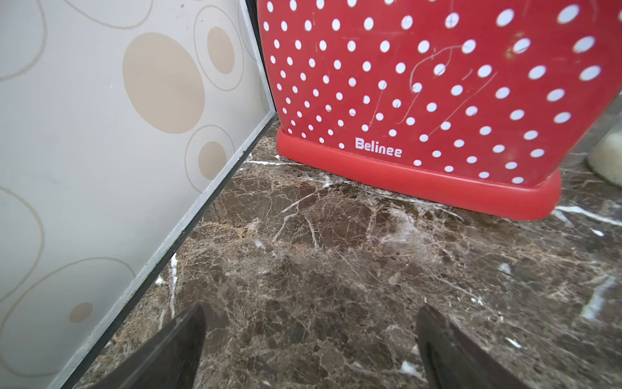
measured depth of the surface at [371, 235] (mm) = 206
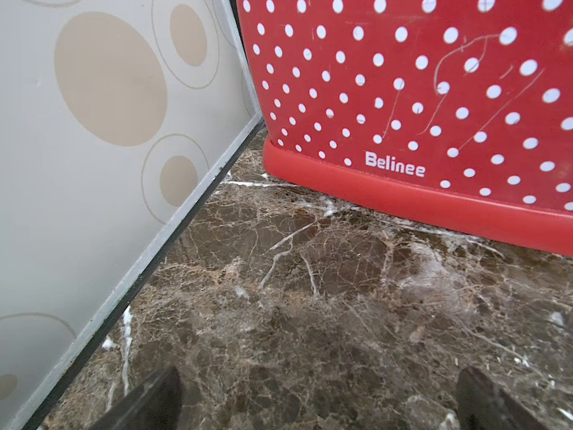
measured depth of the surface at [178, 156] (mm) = 353
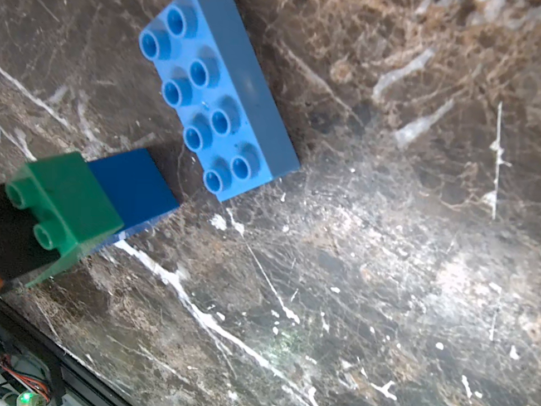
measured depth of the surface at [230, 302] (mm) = 216
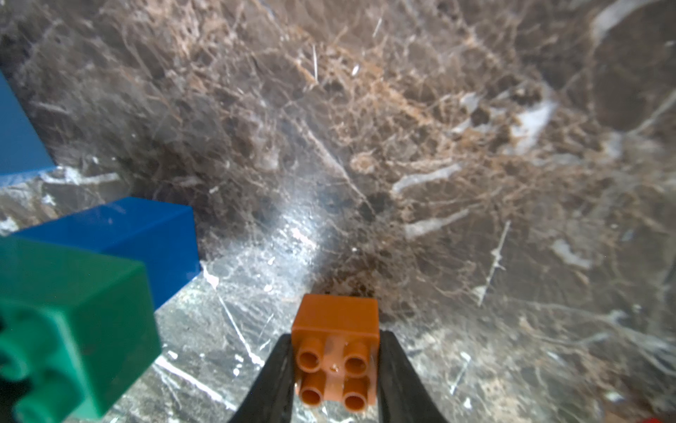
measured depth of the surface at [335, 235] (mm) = 97
